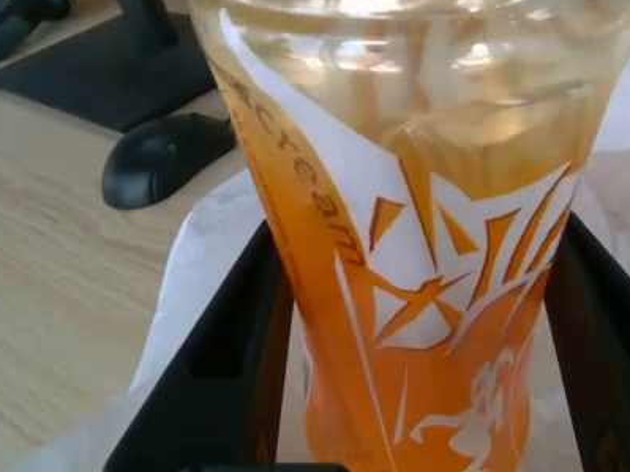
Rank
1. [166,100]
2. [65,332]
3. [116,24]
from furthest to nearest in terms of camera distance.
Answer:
[116,24] → [166,100] → [65,332]

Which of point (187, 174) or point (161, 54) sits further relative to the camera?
point (161, 54)

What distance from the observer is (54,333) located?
0.236 m

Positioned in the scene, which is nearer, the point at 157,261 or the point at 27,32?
the point at 157,261

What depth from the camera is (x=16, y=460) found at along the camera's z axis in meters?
0.191

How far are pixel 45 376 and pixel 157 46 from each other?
1.033 ft

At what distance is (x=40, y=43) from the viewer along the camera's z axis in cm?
54.8

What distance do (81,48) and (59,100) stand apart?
0.096 metres

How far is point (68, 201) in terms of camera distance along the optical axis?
31.8 centimetres

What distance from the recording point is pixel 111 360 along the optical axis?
219 millimetres

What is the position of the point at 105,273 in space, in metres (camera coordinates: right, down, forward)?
(-0.100, 0.019, 0.263)

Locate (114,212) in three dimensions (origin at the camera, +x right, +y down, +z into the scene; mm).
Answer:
(-110, -13, 303)

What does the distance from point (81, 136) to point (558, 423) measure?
350 mm

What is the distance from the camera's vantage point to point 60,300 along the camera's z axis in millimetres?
253

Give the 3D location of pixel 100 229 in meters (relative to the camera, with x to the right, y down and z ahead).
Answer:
(-0.113, -0.003, 0.292)

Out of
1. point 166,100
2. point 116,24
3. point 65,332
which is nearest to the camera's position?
point 65,332

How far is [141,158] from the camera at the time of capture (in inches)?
11.43

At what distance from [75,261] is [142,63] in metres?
0.222

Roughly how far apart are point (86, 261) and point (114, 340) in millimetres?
62

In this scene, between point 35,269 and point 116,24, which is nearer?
point 35,269

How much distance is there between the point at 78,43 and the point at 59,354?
36.4cm

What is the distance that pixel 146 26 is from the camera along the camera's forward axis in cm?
44.2

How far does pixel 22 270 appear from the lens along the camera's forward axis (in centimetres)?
27.4
